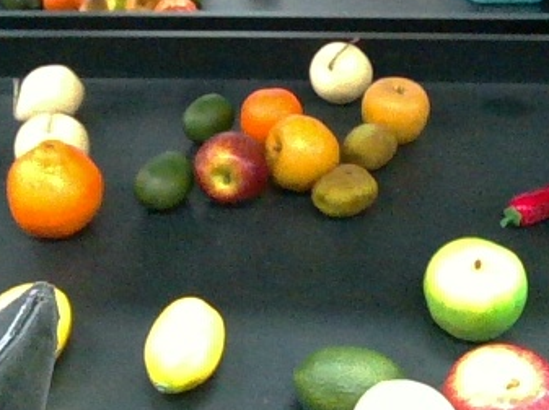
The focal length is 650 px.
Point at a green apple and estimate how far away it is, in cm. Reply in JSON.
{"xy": [474, 282], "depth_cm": 54.6}
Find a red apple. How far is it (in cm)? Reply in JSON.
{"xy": [502, 388], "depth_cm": 45.0}
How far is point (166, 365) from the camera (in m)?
0.51
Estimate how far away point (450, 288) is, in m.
0.55
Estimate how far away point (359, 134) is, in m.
0.80
